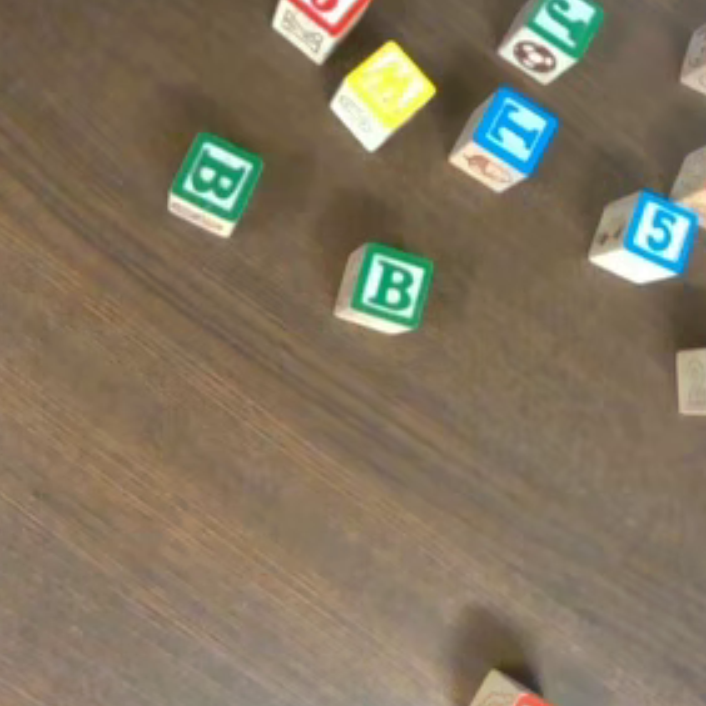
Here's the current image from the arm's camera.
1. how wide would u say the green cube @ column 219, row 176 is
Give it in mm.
around 30mm
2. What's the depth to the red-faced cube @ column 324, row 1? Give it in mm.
around 350mm
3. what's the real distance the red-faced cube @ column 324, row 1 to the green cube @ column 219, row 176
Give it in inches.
around 3.6in
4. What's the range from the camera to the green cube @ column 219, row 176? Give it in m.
around 0.334m
